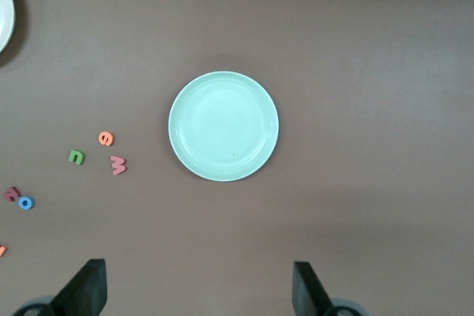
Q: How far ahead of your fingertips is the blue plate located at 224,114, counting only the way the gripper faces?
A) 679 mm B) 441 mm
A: B
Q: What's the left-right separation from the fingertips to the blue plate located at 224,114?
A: right: 16 mm
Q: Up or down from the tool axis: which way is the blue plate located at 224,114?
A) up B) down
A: A
